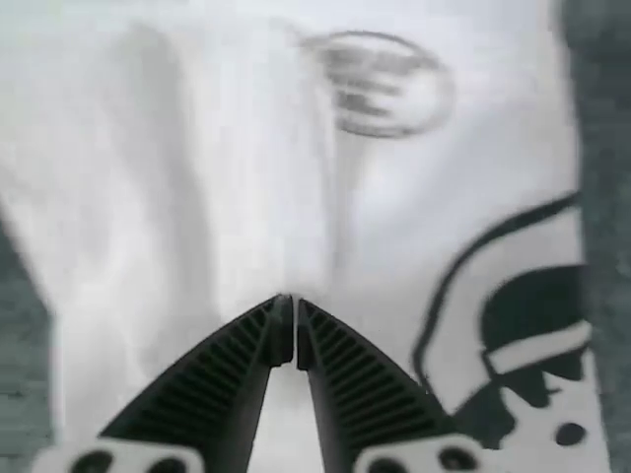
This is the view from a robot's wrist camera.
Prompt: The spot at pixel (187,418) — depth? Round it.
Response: 9 centimeters

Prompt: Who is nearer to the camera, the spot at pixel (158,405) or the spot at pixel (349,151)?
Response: the spot at pixel (158,405)

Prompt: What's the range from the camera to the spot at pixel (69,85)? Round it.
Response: 11 centimeters

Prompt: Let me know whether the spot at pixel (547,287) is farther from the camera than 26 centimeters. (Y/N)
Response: N

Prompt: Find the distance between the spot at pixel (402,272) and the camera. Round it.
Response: 12 centimeters

